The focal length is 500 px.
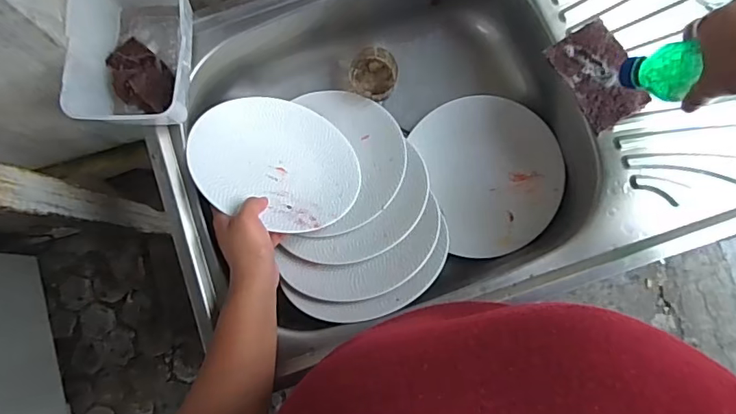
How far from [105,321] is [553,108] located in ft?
4.274

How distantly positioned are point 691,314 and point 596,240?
3.490 ft

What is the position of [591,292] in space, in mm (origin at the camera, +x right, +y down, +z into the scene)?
(612, 234, 1374)

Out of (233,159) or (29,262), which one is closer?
(233,159)

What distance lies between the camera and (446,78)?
0.681 metres

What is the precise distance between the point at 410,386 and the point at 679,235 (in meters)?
0.409

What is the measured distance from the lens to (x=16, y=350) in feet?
4.302

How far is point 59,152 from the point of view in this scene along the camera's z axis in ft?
2.363

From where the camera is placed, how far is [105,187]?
0.869 m

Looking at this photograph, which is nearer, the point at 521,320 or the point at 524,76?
the point at 521,320

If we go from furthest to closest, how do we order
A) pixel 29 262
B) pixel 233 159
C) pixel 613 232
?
1. pixel 29 262
2. pixel 233 159
3. pixel 613 232

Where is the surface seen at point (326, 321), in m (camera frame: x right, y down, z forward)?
(-0.045, 0.125, 0.544)

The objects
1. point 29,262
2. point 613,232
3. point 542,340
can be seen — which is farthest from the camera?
point 29,262

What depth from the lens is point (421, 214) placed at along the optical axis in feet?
1.920

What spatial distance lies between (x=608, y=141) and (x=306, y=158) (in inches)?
13.59

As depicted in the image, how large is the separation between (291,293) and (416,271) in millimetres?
141

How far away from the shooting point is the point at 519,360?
24.8cm

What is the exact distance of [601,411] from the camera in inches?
8.55

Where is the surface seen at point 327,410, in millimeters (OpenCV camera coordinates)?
(-21, 103, 255)

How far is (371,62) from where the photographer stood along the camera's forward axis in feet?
2.213

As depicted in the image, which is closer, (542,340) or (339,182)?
(542,340)

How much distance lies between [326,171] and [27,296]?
1.136 m

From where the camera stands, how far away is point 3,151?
0.650 meters
